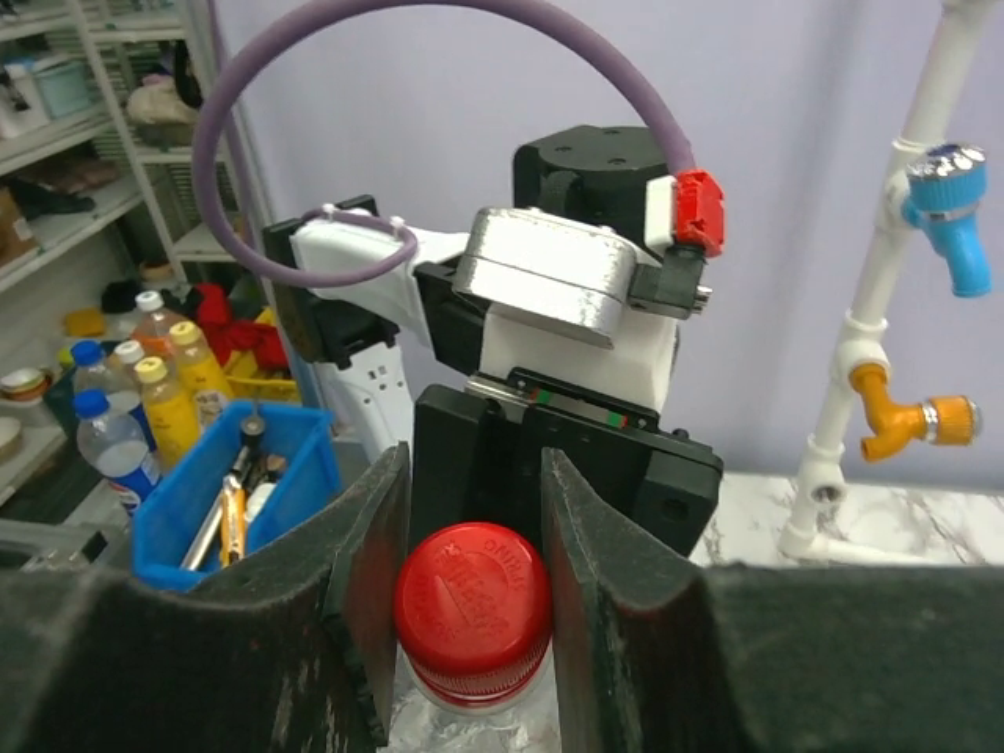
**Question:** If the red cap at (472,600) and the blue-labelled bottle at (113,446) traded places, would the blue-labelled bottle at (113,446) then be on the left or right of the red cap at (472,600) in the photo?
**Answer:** Right

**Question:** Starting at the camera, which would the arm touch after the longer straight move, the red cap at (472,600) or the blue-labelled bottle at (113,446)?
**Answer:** The blue-labelled bottle

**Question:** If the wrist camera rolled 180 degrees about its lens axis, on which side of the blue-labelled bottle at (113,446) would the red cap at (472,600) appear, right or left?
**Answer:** Left

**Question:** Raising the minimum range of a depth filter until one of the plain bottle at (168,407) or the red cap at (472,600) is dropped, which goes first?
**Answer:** The red cap

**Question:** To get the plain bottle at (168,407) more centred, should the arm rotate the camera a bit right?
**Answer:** No

